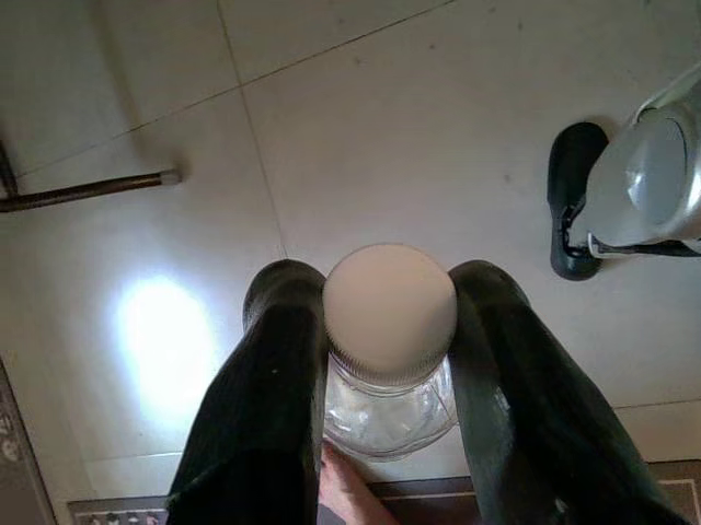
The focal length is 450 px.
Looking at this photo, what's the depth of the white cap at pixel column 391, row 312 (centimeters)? 8.4 centimeters
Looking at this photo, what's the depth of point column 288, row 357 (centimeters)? 6.4 centimeters
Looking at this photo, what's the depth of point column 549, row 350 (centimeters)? 6.7 centimeters
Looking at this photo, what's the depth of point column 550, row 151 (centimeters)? 59.3 centimeters
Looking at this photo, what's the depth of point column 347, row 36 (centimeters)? 62.0 centimeters
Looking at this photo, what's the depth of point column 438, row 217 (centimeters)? 65.1 centimeters
